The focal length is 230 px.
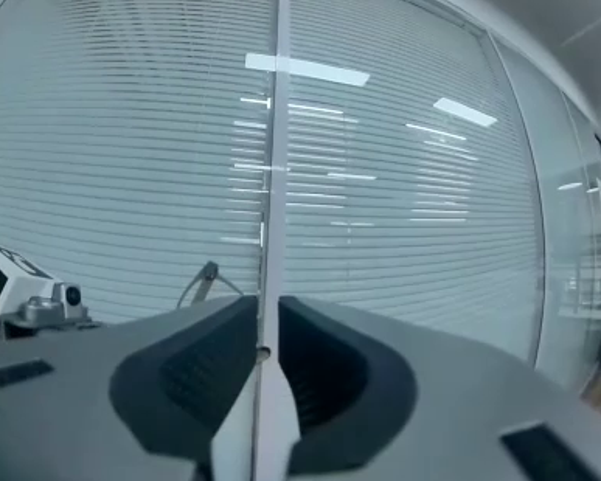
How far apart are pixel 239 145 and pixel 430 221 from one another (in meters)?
0.511

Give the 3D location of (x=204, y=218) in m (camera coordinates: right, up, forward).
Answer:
(-0.185, 0.039, 0.429)

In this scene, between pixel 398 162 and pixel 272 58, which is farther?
pixel 398 162

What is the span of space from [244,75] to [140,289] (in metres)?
0.516

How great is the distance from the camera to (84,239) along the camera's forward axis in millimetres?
358

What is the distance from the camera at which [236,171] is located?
442 mm

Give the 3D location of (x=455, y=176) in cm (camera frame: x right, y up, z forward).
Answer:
(46.0, 16.5, 62.2)

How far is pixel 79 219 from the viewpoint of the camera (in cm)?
35.2

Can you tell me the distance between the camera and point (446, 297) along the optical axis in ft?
2.007

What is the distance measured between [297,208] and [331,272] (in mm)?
152

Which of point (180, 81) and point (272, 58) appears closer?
point (180, 81)

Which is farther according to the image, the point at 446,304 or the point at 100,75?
the point at 446,304

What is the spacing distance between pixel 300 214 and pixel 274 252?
96mm

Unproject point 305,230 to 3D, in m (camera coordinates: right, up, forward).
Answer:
(0.010, 0.020, 0.485)

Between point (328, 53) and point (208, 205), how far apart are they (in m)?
0.509

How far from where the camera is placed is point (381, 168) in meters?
0.542

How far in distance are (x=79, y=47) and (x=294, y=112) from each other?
60.5 cm

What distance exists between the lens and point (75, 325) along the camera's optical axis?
0.149 m

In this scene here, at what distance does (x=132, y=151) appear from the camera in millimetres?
377

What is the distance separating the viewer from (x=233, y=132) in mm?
436

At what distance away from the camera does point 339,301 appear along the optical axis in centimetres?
51.6
